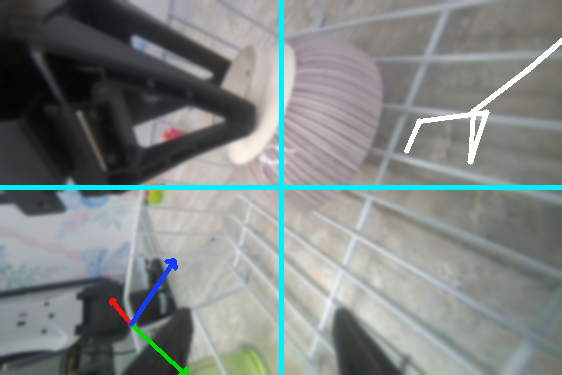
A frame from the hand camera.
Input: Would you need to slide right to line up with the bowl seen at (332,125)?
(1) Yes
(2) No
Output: 1
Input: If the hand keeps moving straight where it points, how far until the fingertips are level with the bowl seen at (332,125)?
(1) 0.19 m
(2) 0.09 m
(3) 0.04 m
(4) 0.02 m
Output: 3
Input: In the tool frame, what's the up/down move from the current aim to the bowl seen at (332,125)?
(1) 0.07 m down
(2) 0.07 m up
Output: 2
